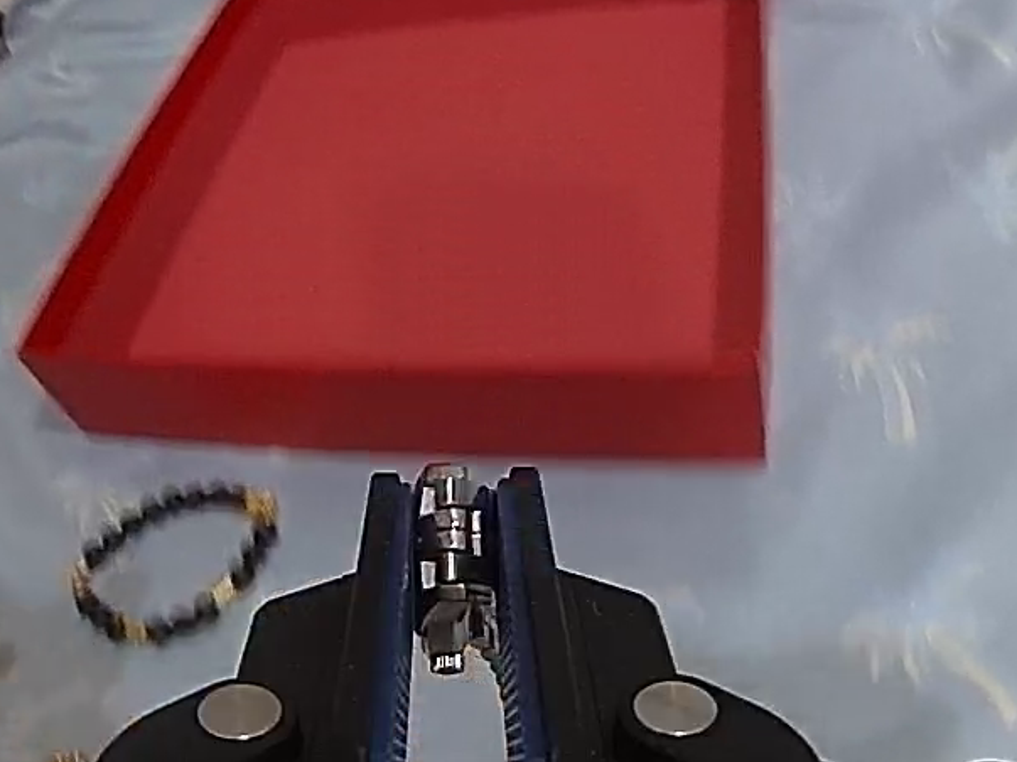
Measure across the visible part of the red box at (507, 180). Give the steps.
True size ≈ 25.1 cm
Edges: (114, 175), (768, 184)
Size in pixels = √((768 - 114)² + (184 - 175)²) = 654 px
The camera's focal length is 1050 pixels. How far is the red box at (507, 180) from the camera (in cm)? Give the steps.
Distance = focal length · true size / size in pixels = 1050 · 25.1 / 654 = 40.3 cm
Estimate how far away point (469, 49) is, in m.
0.469
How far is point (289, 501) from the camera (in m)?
0.322
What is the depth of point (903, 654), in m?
0.233
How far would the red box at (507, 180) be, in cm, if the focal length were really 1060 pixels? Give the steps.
Distance = focal length · true size / size in pixels = 1060 · 25.1 / 654 = 40.7 cm
